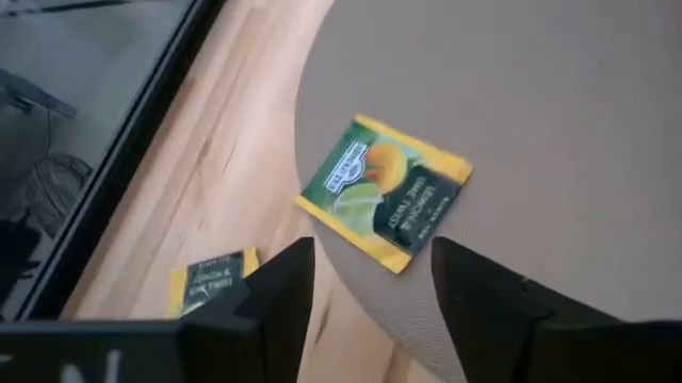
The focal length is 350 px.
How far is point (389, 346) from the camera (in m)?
0.151
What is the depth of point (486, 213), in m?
0.157
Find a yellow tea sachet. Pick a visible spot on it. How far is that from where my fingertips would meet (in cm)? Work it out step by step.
Where the fingertips would meet: at (375, 254), depth ≈ 11.0 cm
Yellow tea sachet: at (382, 189), depth ≈ 17.7 cm
Ahead = object depth - fingertip depth = 17.7 - 11.0 = 6.7 cm
Right of the fingertips ≈ 0.9 cm
Down from the fingertips ≈ -2.1 cm
Total distance = sqrt(ahead^2 + right^2 + down^2) = sqrt(6.7^2 + 0.9^2 + (-2.1)^2) = 7.1 cm
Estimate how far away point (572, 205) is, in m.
0.145
